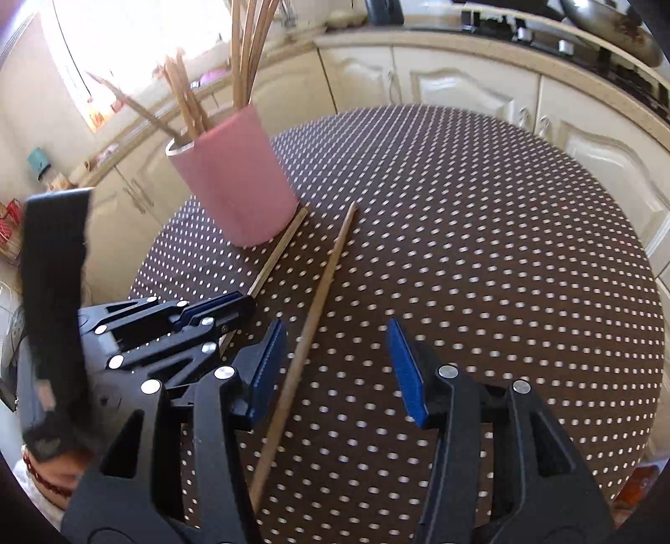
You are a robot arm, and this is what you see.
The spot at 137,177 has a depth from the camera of 0.657 m.
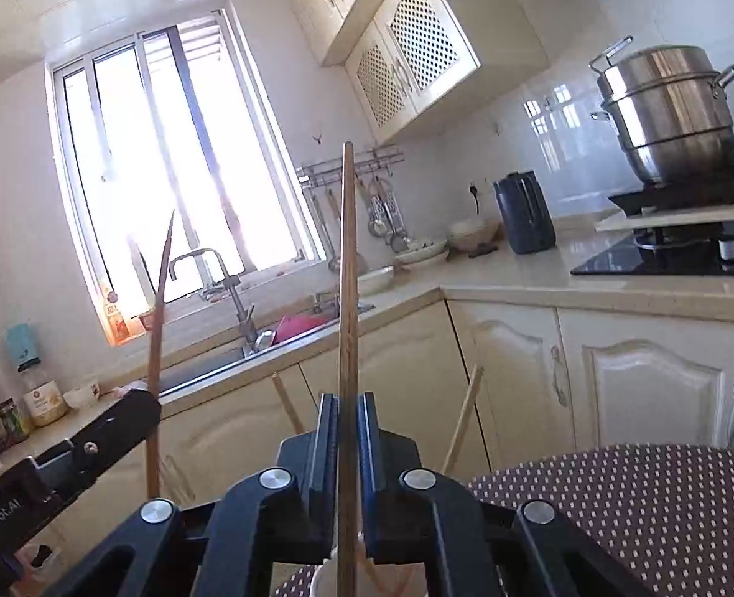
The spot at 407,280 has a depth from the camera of 1.276 m.
